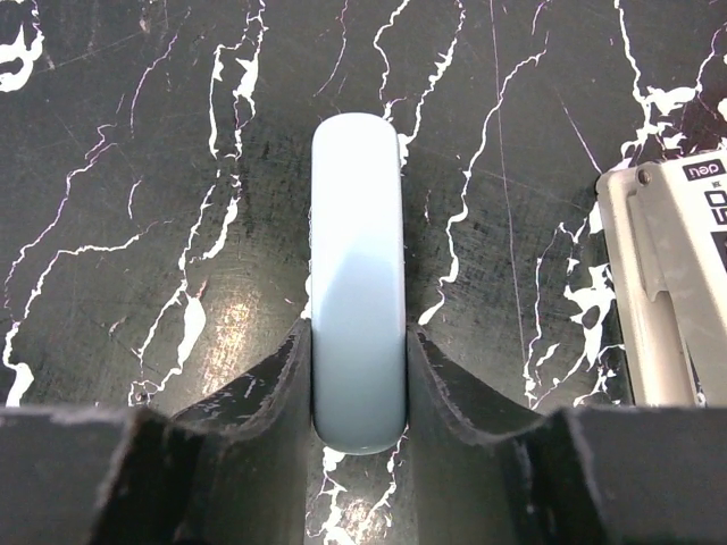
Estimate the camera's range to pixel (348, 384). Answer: 5.0 in
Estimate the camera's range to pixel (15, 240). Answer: 6.9 in
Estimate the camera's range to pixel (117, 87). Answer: 6.9 in
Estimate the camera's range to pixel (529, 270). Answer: 6.9 in
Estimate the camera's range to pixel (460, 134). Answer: 6.9 in
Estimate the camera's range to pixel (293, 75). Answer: 6.9 in
